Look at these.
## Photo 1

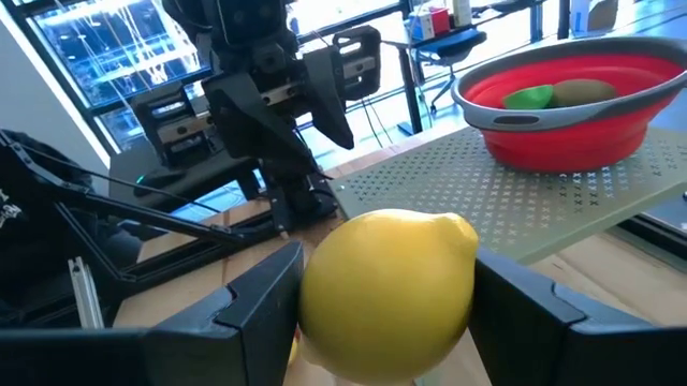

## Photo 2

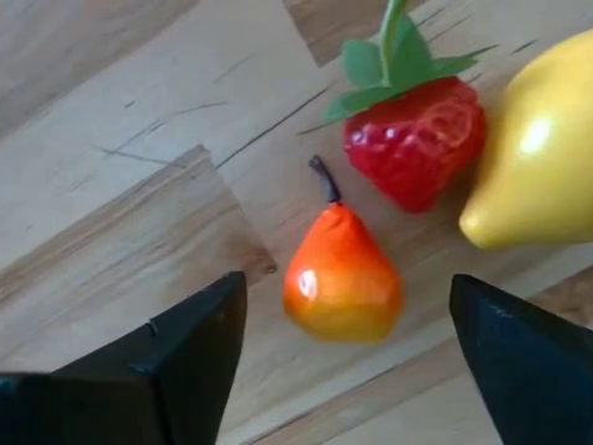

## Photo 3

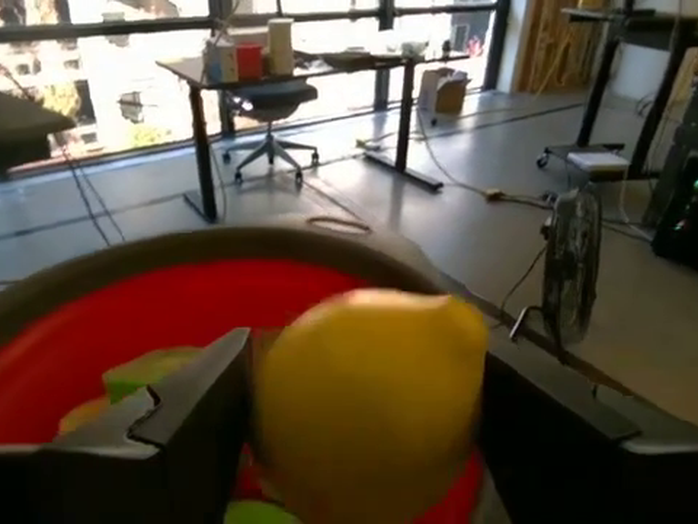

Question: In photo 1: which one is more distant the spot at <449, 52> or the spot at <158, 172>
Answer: The spot at <449, 52> is the more distant one.

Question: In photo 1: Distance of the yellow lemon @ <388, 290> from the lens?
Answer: Around 0.08 m.

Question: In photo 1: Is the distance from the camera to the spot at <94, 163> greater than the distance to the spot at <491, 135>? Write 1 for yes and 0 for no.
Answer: 1

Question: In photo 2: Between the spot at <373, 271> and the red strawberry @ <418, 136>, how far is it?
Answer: Close to 0.03 m.

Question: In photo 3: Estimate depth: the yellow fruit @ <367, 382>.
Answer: It's roughly 0.08 m from the lens.

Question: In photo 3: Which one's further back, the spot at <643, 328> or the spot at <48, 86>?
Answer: The spot at <48, 86> lies farther out.

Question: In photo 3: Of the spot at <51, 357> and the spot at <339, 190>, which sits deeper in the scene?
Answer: The spot at <339, 190>, by depth.

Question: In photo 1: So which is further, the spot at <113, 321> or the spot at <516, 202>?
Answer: It would be the spot at <113, 321>.

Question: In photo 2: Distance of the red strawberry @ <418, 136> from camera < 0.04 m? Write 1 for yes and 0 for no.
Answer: 0

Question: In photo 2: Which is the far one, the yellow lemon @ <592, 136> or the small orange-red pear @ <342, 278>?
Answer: The small orange-red pear, I'd say.

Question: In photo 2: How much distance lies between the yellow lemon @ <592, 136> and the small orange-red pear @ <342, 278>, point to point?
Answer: 0.06 m or so.

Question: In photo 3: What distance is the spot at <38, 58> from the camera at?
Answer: Estimated at 2.76 m.

